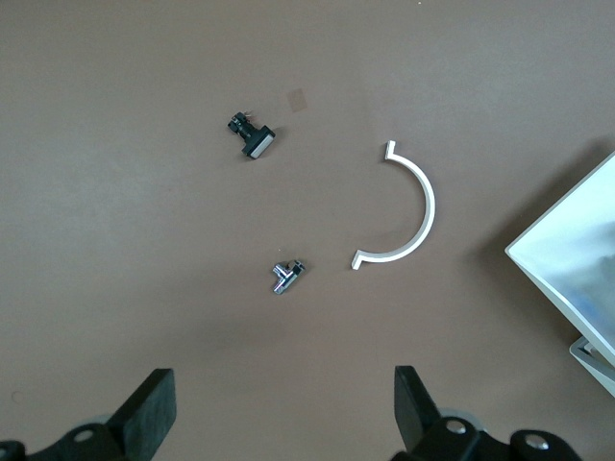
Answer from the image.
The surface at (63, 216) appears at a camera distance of 58.1 centimeters.
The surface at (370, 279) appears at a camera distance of 57.4 centimeters.
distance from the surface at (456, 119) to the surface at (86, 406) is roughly 75.5 centimeters
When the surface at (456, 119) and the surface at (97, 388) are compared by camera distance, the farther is the surface at (97, 388).
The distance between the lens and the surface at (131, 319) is 60.2 centimeters.
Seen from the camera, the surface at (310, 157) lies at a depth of 55.1 centimeters.
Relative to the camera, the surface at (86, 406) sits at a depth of 62.8 centimeters.
